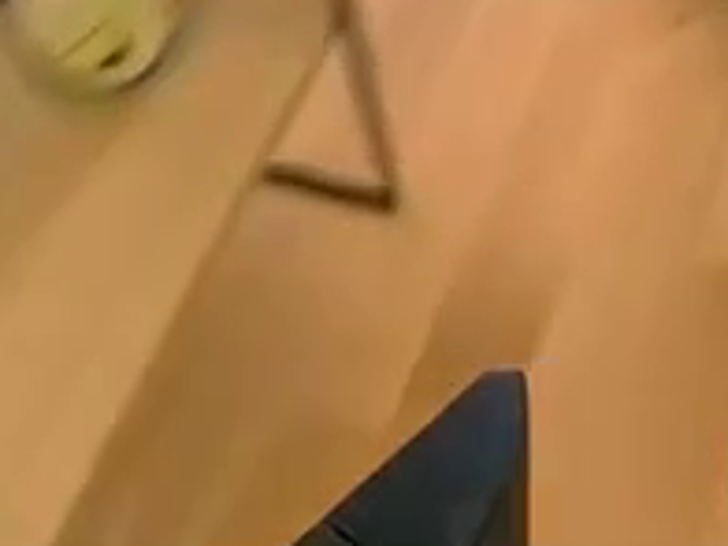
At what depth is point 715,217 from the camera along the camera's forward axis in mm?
543

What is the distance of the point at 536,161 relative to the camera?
1.879ft

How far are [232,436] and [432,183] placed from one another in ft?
0.49

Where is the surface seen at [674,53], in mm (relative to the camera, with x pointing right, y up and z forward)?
(158, 111, 592)

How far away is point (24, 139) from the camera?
43.5cm

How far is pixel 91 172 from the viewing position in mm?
423

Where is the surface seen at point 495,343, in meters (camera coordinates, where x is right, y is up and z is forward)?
(0.059, -0.031, 0.530)

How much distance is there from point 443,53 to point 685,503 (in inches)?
10.25

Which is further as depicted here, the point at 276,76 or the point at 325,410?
the point at 325,410

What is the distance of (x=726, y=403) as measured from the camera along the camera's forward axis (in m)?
0.50

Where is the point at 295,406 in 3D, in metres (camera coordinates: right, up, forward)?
(-0.028, -0.057, 0.531)

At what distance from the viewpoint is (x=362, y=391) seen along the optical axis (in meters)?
0.53

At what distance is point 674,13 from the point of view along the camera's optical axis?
60.5 centimetres

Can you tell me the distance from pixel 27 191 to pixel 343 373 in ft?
0.55

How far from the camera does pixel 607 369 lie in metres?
0.52

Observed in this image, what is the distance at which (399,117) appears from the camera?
0.60m

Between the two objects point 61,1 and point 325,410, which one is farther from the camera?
point 325,410

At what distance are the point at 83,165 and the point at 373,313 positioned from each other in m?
0.17

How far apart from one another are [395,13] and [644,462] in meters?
0.28

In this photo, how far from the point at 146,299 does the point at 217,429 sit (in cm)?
14.7
